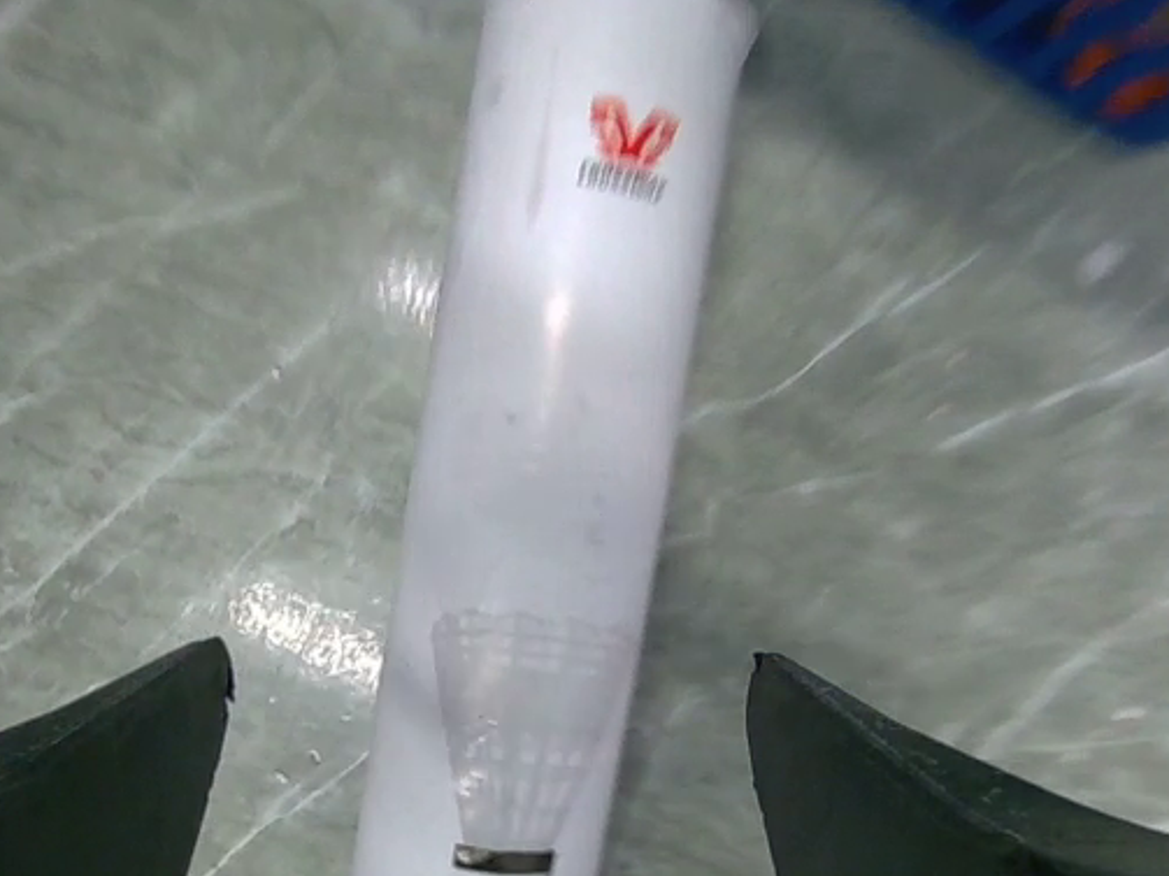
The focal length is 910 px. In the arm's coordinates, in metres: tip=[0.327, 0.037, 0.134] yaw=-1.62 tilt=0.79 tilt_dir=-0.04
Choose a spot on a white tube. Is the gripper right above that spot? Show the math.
White tube: pixel (600, 119)
Going straight down, the gripper lands at: (501, 613)
Offset right in the image ~ 0.021 m
Offset up in the image ~ 0.110 m
Image right, in the arm's axes = (cos(yaw), sin(yaw)) = (cos(-1.62), sin(-1.62)) = (-0.049, -0.999)
Image up, in the arm's axes = (-sin(yaw), cos(yaw)) = (0.999, -0.049)
Move = offset right * image right + offset up * image up = 0.021 * (-0.049, -0.999) + 0.110 * (0.999, -0.049) = (0.109, -0.026) m
New position = tip + move = (0.327, 0.037) + (0.109, -0.026) = (0.436, 0.011) m
Distance to move = sqrt(0.109**2 + (-0.026)**2) = 0.112 m
Lined up (within 0.02 m)? 0.112 >= 0.02, so no
